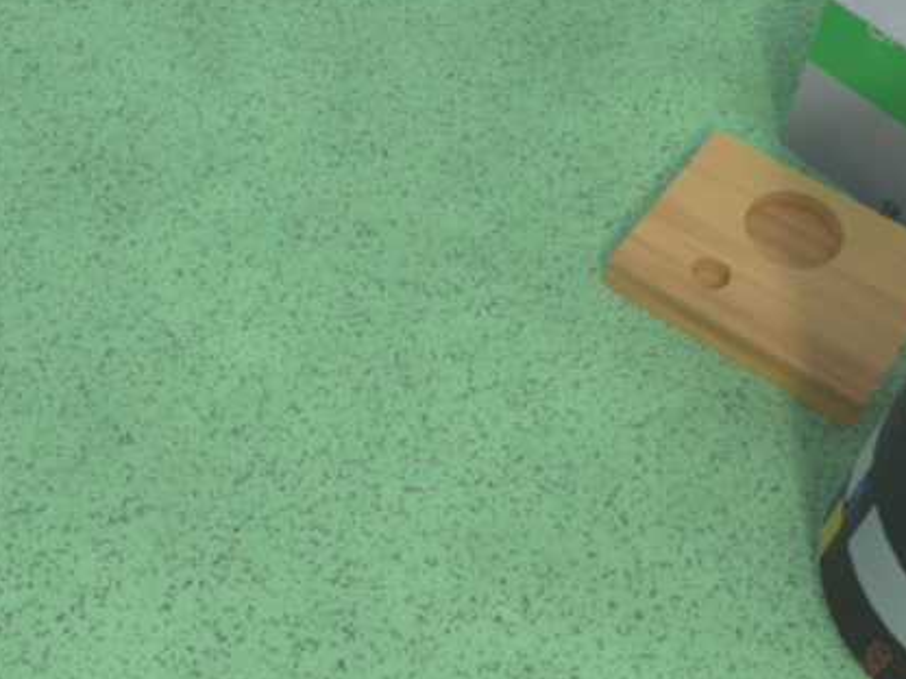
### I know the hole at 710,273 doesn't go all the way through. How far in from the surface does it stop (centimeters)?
0.6 cm

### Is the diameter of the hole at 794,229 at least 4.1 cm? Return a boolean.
False

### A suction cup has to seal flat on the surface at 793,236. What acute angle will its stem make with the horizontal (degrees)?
90°

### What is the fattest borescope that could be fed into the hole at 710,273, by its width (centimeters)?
0.9 cm

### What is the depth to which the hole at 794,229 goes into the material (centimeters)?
0.6 cm

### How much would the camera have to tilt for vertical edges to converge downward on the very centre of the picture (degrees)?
33°

